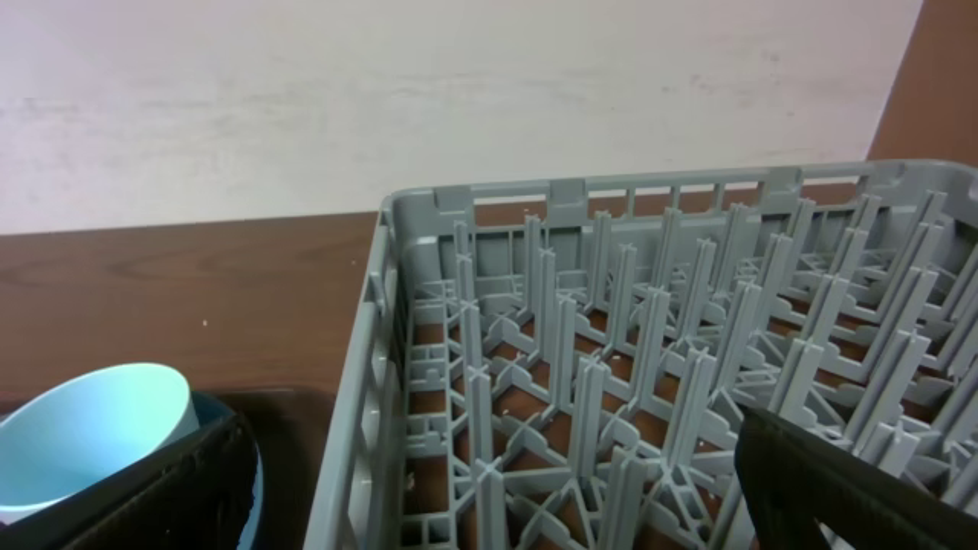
The forward distance from the fingertips along the tool axis to the grey dishwasher rack at (641, 336) is 0.199 metres.
Only counting the approach direction, the pale blue cup at (84, 436) is forward of the fingertip plane by 0.102 metres.
Laterally, the pale blue cup at (84, 436) lies away from the gripper tips by 0.186 metres left.
The TCP must translate sideways to align with the grey dishwasher rack at (641, 336), by 0.098 metres right.
